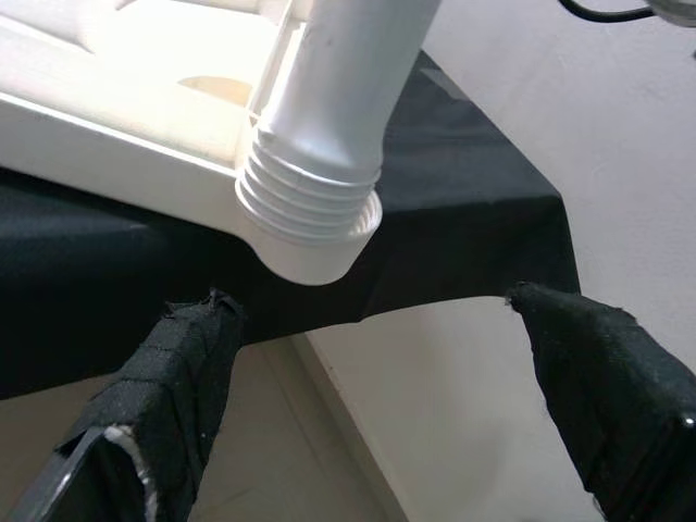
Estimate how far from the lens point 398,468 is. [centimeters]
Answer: 88.8 cm
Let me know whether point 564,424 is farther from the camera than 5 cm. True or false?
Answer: true
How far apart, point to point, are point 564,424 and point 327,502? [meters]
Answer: 0.861 m
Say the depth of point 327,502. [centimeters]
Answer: 82.7 cm
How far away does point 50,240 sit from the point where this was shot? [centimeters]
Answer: 19.9 cm
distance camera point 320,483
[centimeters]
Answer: 83.7 cm
